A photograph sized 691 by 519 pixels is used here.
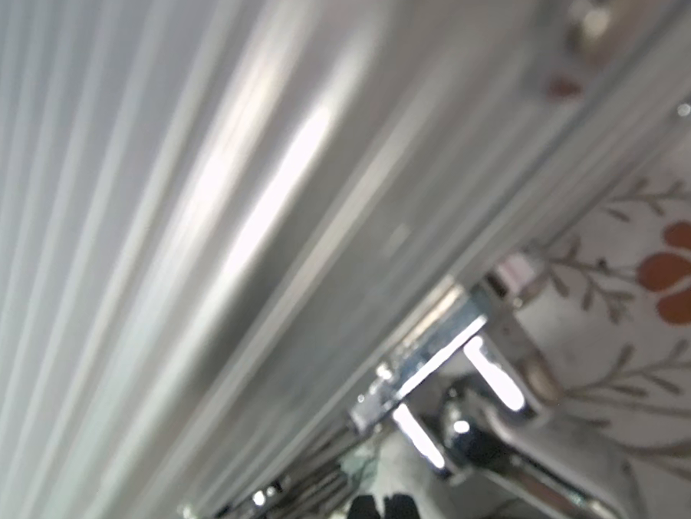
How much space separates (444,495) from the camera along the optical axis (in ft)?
0.332

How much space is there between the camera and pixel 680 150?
65 millimetres

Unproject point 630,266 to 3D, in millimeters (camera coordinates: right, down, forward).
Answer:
(41, 1, 71)

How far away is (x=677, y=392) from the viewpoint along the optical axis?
0.069 meters

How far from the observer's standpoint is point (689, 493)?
7.0cm

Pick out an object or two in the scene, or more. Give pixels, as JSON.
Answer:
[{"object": "handle", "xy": [547, 484]}, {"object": "latch", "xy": [424, 370]}]

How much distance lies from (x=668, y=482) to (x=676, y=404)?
0.036ft

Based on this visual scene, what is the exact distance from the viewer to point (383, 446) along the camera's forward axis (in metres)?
0.111

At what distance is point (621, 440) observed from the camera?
7.6cm

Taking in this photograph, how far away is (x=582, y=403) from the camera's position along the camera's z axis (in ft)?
0.259

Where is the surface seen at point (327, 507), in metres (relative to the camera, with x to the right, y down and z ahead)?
(-0.003, 0.043, 0.099)

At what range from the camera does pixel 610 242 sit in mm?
73
